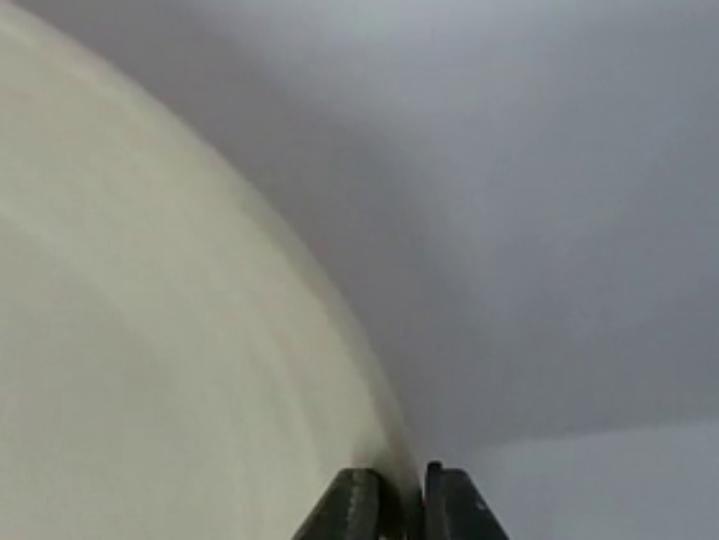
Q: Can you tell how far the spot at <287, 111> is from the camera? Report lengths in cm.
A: 13.3 centimetres
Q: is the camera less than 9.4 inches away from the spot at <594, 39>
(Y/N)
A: Y
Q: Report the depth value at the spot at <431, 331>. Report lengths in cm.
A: 14.7 centimetres
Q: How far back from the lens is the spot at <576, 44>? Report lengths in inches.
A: 5.1 inches
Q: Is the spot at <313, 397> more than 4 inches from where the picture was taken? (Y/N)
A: Y
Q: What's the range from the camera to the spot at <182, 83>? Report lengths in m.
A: 0.131 metres
